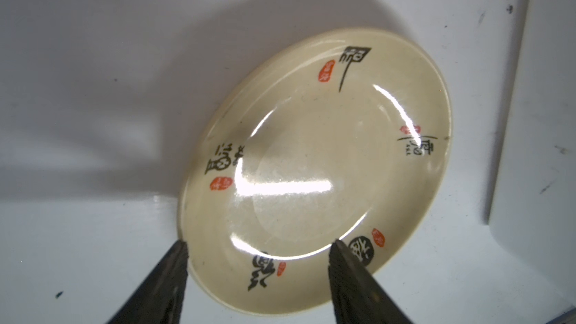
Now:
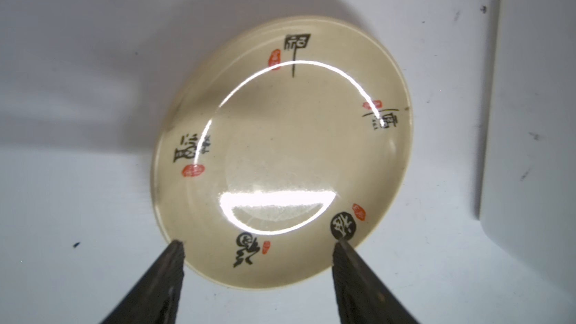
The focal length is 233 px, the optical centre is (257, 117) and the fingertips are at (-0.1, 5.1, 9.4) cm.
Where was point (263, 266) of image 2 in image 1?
[277, 291]
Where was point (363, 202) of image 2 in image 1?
[383, 227]
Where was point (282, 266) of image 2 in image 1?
[296, 291]
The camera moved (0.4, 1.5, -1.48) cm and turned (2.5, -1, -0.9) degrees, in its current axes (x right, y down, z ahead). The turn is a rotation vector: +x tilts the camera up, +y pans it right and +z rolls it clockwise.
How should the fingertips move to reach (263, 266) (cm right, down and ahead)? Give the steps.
In image 1: (277, 291)
Lens distortion: small
Corrected for the turn = (277, 291) rotated by (-2.5, 1, 0.9) degrees = (279, 308)
Disparity in y = 308 - 266 = 42 px
Pixels from centre = 308 - 117 = 191 px
Depth = (focal length × move down - pixels from centre × move ahead) / disparity = (233 × 1.5 - 191 × (-1.48)) / 42 = (349.5 - (-282.68)) / 42 = 632.18 / 42 = 15.1 cm
Right of the camera ≈ 0.4 cm
Down from the camera ≈ 9.0 cm
From the fingertips = (right, down, depth) - fingertips = (0.4, 9.0, 15.1) - (-0.1, 5.1, 9.4) = (0.5, 3.9, 5.7) cm
If I closed now, would that point be between the fingertips? no
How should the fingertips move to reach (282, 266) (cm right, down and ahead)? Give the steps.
In image 1: (296, 291)
Lens distortion: small
Corrected for the turn = (296, 291) rotated by (-2.5, 1, 0.9) degrees = (299, 309)
Disparity in y = 309 - 266 = 43 px
Pixels from centre = 309 - 117 = 192 px
Depth = (focal length × move down - pixels from centre × move ahead) / disparity = (233 × 1.5 - 192 × (-1.48)) / 43 = (349.5 - (-284.16)) / 43 = 633.66 / 43 = 14.7 cm
Right of the camera ≈ 1.6 cm
Down from the camera ≈ 8.8 cm
From the fingertips = (right, down, depth) - fingertips = (1.6, 8.8, 14.7) - (-0.1, 5.1, 9.4) = (1.7, 3.7, 5.3) cm
If I closed now, would that point be between the fingertips? no
